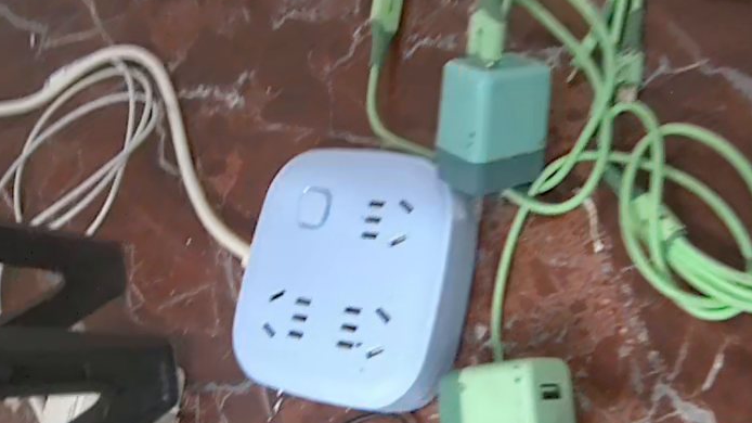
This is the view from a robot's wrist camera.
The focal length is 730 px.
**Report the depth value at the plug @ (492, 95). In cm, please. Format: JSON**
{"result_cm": 27.7}

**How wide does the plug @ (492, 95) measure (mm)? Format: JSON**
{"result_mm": 43}

